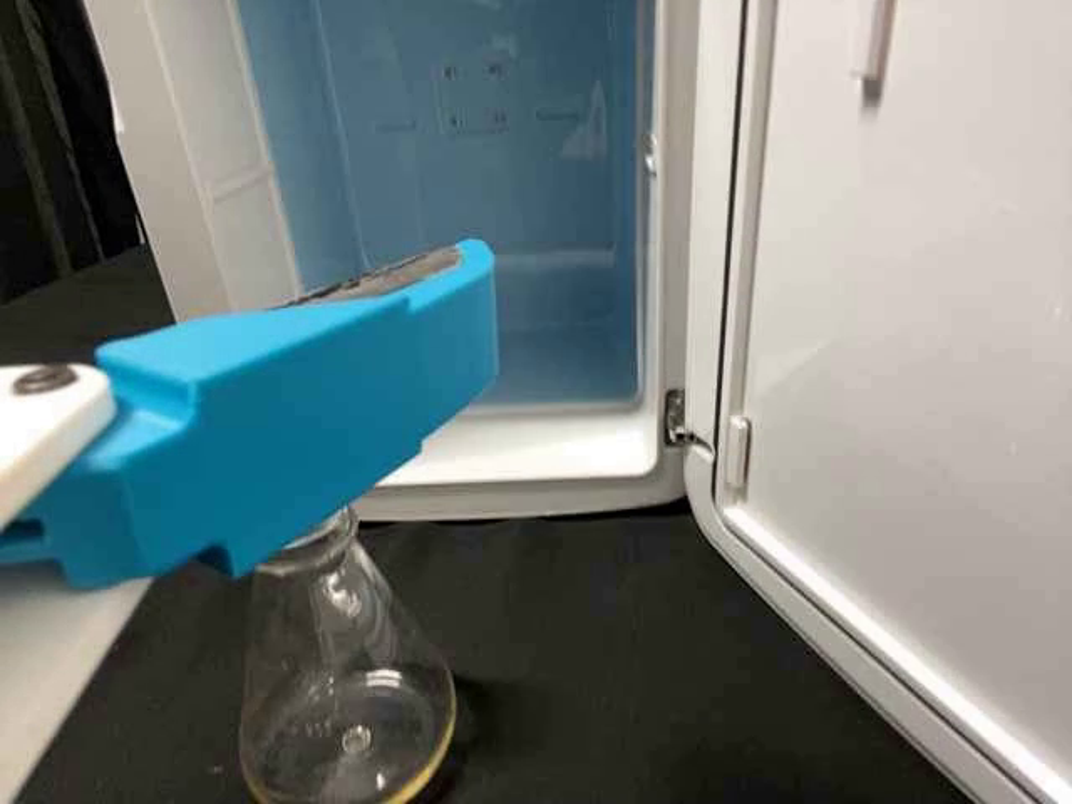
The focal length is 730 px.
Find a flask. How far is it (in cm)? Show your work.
Location: (344, 687)
Opposite edges: (245, 655), (441, 655)
Size in the image = 441 - 245 = 196 px
Actual size ≈ 7.4 cm
Depth = focal length * actual size / size in the image = 730 * 7.4 / 196 = 27.6 cm
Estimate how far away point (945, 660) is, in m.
0.252
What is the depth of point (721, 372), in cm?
33.2
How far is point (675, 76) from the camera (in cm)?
30.5
